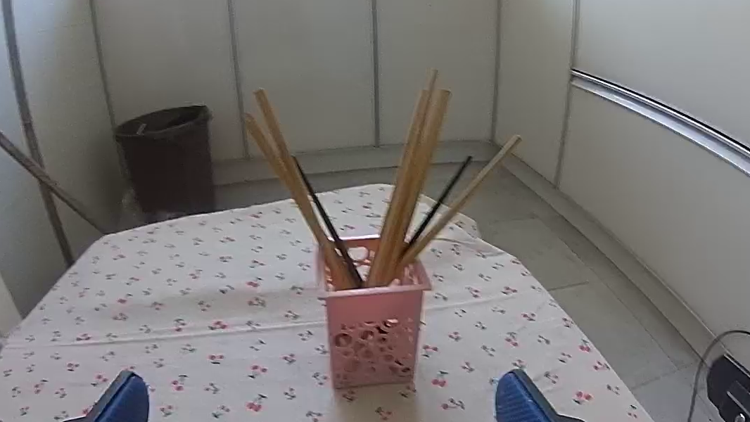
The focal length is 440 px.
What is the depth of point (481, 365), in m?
0.35
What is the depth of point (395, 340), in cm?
31.9
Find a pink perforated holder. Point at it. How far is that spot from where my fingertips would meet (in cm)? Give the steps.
Where the fingertips would meet: pixel (322, 370), depth ≈ 13.1 cm
Pink perforated holder: pixel (373, 323), depth ≈ 30.6 cm
Ahead = object depth − fingertip depth = 30.6 − 13.1 = 17.5 cm
Right of the fingertips ≈ 3.6 cm
Down from the fingertips ≈ 1.2 cm
Straight-line distance = √(ahead² + right² + down²) = √(17.5² + 3.6² + 1.2²) = 17.9 cm
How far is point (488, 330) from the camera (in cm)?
38.7
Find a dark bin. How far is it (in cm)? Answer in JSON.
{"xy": [166, 148], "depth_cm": 95.5}
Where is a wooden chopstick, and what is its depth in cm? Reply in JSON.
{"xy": [416, 250], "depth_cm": 30.7}
